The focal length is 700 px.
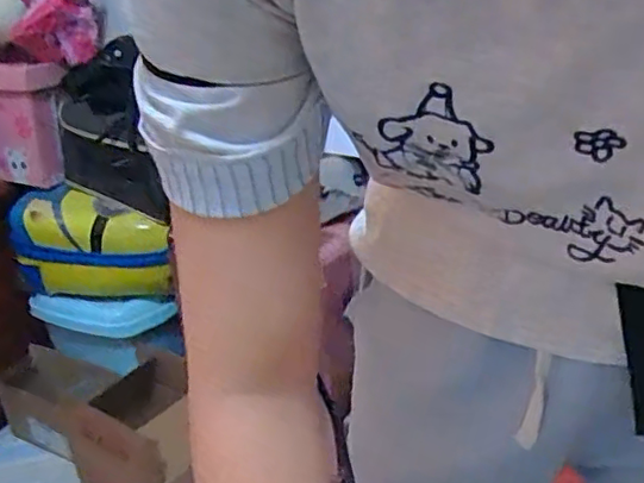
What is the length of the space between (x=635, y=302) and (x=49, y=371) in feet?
5.06

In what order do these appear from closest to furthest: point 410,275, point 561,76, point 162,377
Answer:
point 561,76, point 410,275, point 162,377

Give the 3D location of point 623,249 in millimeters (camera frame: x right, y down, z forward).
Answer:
(131, 4, 322)

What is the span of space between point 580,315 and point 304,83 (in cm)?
21.6

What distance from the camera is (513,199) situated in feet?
1.05

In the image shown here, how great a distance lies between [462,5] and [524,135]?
0.214ft

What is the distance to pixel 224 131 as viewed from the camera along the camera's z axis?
0.28 metres

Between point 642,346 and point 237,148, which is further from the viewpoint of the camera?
point 642,346

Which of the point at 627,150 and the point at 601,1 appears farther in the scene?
the point at 627,150

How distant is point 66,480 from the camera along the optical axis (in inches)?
55.45

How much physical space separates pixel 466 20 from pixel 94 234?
4.117ft

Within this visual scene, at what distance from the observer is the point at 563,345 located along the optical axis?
42.0 centimetres

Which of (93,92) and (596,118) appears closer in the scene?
(596,118)

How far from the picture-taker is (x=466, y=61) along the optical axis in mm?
248

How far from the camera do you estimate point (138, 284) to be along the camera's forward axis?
1441mm

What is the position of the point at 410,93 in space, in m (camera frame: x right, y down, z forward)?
(0.032, -0.055, 0.269)

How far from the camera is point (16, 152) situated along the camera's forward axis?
1501mm

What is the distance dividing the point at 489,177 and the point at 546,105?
0.05 meters

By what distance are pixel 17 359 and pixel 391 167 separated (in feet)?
4.93

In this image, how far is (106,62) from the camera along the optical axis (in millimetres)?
1385

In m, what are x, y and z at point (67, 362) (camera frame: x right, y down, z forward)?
(-0.637, 0.302, 1.667)

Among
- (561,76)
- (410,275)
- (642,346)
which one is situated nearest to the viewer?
(561,76)

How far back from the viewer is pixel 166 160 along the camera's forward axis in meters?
0.30
